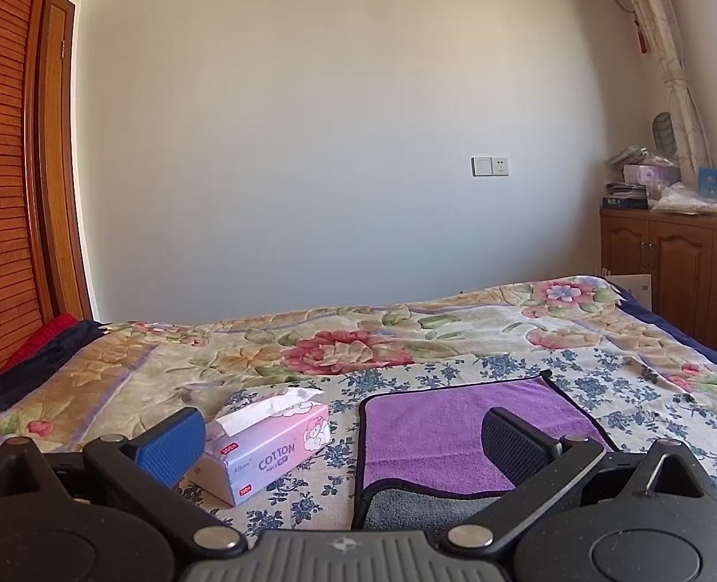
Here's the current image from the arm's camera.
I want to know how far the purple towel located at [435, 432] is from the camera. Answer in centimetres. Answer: 50.0
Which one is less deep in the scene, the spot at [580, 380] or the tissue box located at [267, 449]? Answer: tissue box located at [267, 449]
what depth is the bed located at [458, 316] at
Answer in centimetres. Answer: 105.3
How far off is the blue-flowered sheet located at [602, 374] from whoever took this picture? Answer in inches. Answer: 24.0
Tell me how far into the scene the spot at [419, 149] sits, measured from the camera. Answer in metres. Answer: 1.807
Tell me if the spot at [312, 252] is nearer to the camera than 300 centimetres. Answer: yes
